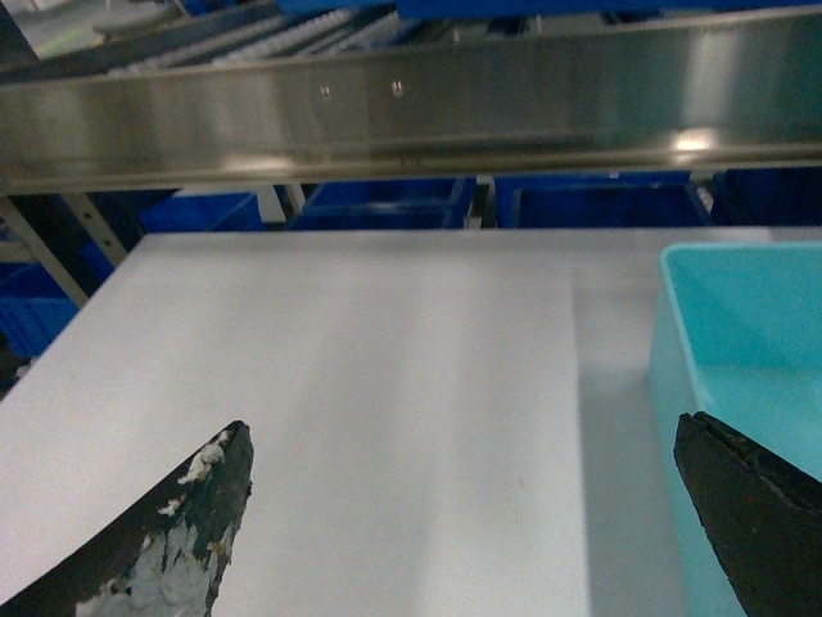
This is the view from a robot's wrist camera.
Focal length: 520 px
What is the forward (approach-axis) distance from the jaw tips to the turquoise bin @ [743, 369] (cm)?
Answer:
20cm
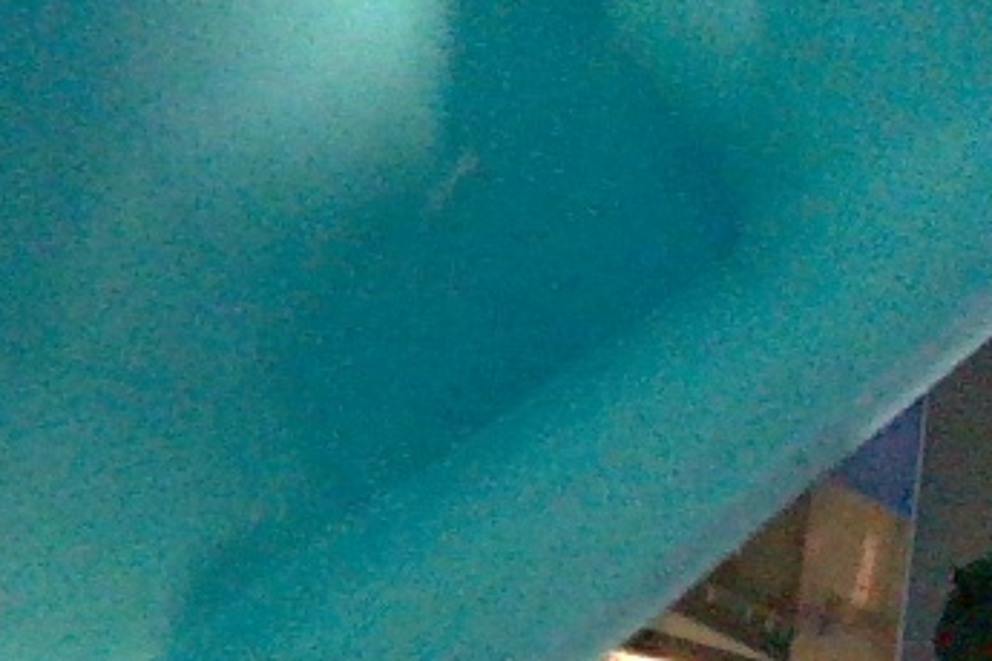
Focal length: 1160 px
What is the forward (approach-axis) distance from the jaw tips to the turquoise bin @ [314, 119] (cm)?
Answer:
12cm
